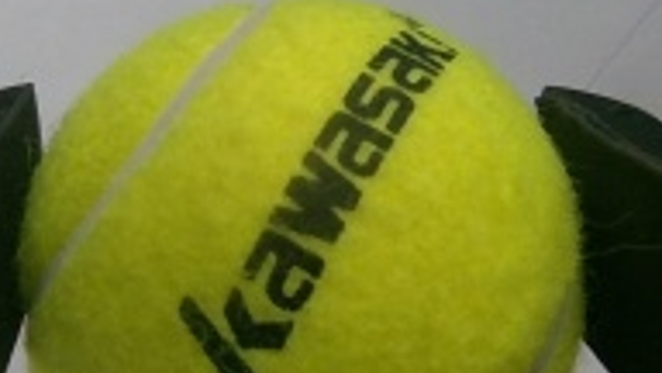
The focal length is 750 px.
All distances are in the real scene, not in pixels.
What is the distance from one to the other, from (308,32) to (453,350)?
0.039 meters

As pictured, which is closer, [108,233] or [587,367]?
[108,233]

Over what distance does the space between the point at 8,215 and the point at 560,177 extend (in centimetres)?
6.8

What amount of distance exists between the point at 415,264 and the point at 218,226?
2.0 cm

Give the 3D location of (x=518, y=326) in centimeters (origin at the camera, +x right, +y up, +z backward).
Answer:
(1.9, -1.5, -8.1)

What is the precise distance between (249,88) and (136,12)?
0.216 meters

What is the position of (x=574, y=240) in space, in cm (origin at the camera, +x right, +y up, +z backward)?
(2.8, -0.6, -9.0)

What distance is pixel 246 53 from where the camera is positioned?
0.277ft

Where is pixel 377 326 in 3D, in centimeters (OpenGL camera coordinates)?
(0.4, -1.4, -7.6)

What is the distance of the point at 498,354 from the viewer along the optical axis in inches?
3.15

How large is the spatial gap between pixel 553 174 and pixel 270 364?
1.57 inches

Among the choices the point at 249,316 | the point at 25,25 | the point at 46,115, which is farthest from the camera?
the point at 25,25

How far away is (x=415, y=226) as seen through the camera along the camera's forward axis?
0.078 m

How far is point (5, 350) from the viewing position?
8.9cm

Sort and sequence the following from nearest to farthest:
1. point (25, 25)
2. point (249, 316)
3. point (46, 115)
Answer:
point (249, 316)
point (46, 115)
point (25, 25)

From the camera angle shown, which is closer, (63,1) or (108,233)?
(108,233)

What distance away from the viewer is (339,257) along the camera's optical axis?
0.076 meters

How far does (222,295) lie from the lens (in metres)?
0.076

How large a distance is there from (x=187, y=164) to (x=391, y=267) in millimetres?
24

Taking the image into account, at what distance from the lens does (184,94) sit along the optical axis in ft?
0.269

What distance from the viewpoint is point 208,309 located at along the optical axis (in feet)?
0.250

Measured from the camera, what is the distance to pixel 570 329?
89 mm
